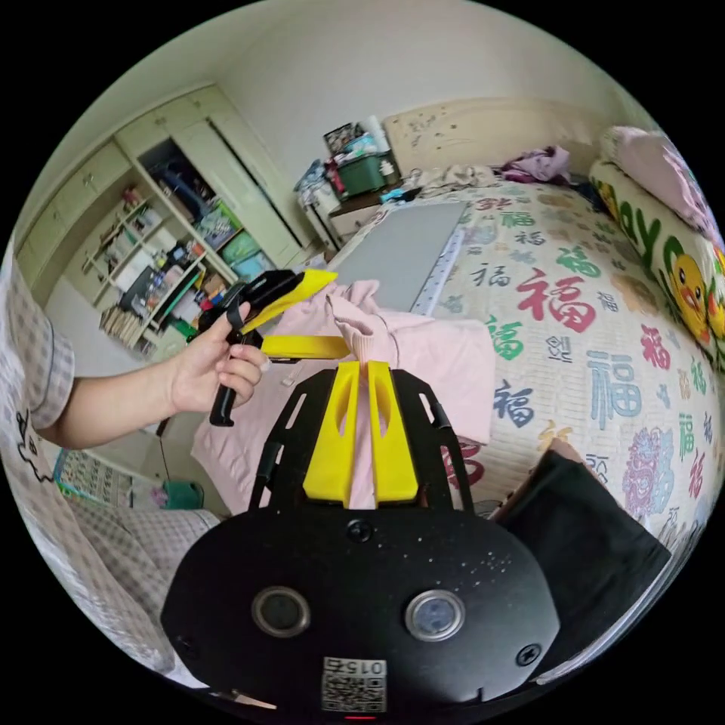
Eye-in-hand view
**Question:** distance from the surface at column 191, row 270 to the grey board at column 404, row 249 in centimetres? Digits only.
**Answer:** 255

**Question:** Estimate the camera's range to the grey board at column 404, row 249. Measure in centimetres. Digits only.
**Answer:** 90

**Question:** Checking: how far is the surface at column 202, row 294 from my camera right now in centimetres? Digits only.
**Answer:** 226

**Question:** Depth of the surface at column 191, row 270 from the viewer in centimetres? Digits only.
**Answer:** 189

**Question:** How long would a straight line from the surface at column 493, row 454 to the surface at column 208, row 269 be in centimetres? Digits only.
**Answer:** 320

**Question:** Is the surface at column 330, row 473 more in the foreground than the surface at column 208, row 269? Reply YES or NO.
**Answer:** YES

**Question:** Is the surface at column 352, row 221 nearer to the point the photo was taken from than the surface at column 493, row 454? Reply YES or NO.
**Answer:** NO

